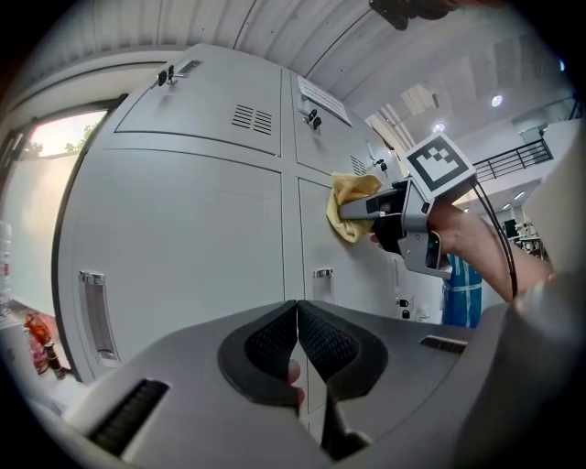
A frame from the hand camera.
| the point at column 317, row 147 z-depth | 25.9 centimeters |
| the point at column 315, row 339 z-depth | 7.9 centimeters |
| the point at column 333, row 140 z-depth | 30.2 centimeters |
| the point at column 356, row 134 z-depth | 40.2 centimeters |
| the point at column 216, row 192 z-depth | 14.5 centimeters |
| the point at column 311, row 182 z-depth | 22.8 centimeters |
